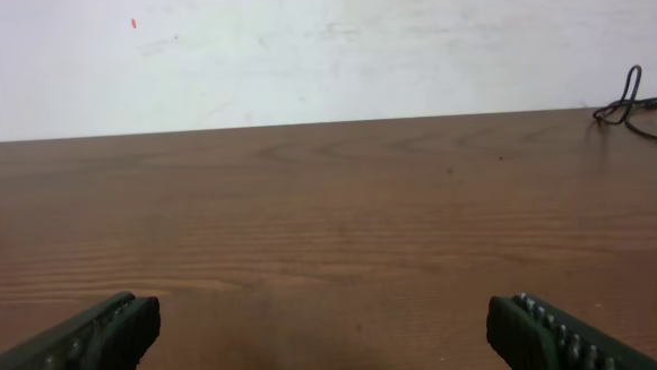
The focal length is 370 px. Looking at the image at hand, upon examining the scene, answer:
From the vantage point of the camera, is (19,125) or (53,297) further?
(19,125)

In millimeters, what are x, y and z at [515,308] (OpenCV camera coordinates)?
(45, 30, 88)

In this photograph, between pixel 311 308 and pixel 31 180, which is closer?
pixel 311 308

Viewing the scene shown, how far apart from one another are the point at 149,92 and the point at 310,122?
0.846ft

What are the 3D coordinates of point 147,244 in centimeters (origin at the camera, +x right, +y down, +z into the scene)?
(-18.3, 6.0, 36.8)

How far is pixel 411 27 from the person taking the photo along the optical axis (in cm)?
55.7

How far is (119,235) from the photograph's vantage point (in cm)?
38.1

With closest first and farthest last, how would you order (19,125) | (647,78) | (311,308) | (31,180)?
1. (311,308)
2. (31,180)
3. (19,125)
4. (647,78)

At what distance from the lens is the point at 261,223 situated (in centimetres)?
39.4

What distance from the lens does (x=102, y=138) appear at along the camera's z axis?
594mm

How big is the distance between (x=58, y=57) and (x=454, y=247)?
607 millimetres

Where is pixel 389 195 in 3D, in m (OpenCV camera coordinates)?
(0.072, 0.012, 0.433)

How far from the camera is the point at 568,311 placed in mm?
289

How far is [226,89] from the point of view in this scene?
58.1cm

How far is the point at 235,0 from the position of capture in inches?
20.51

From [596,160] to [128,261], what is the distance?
582mm

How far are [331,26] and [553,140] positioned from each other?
1.219 ft

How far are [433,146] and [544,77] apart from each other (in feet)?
0.831

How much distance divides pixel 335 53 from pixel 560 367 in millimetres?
551

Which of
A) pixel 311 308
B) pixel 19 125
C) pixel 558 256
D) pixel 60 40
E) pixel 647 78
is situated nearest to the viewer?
pixel 311 308

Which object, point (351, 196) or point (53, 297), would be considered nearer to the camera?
point (53, 297)

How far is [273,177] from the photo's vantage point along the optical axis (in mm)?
475

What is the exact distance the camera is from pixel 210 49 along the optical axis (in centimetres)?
55.0
